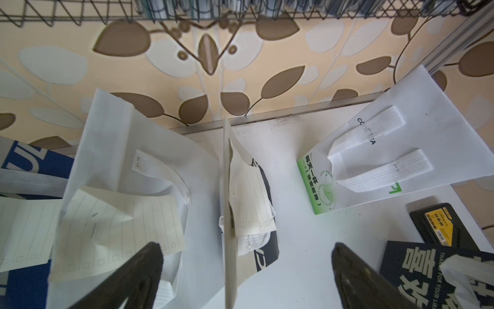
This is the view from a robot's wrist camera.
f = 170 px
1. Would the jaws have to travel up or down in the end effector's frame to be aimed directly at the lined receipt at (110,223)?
down
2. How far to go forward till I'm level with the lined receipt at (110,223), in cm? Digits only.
5.8
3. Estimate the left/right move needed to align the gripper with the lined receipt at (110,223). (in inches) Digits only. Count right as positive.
-5.2
